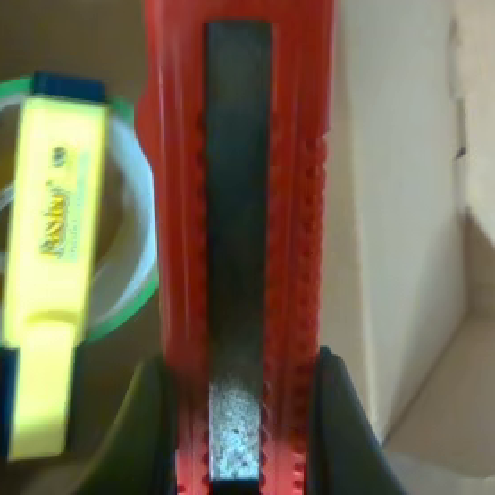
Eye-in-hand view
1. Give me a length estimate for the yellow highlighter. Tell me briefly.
Based on the photo, the length of the yellow highlighter is estimated at 11.5 cm.
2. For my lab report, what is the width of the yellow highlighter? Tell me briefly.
For the yellow highlighter, the width is 2.4 cm.
